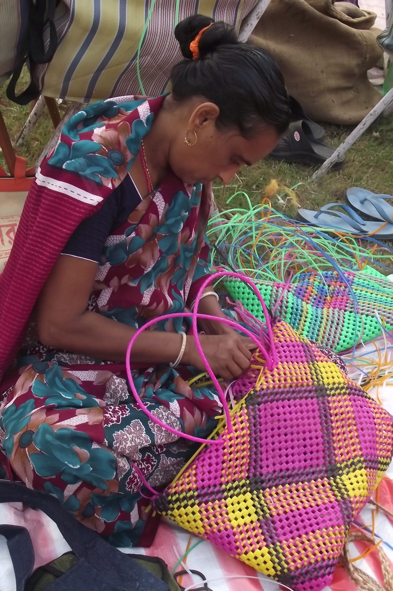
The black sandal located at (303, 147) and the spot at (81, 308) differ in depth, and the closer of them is the spot at (81, 308).
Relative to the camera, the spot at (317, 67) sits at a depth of two hundred twenty-four centimetres.
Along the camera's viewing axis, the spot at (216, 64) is ninety-eight centimetres out.
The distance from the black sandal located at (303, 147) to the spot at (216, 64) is one hundred sixteen centimetres.
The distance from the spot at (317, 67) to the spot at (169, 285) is one hundred thirty centimetres.
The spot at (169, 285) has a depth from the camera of one hundred sixteen centimetres.
